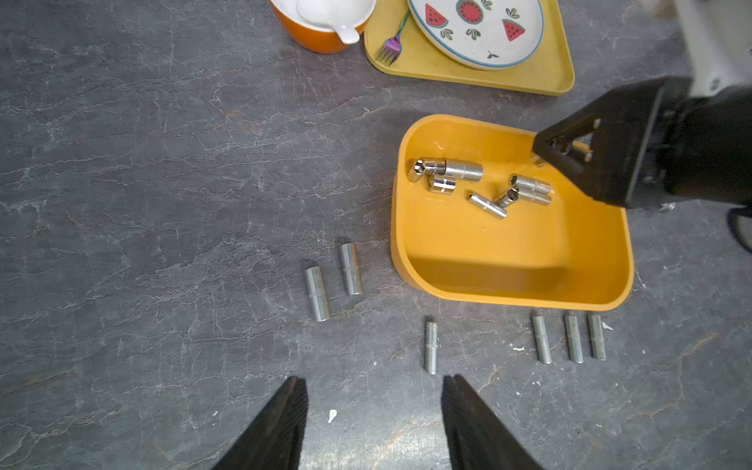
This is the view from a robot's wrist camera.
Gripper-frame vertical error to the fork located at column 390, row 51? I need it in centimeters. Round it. Up by 13 cm
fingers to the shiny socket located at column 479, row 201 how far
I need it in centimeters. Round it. 26 cm
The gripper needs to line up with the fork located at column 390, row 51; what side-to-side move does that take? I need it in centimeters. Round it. Right by 2 cm
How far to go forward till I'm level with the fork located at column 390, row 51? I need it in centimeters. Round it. 33 cm
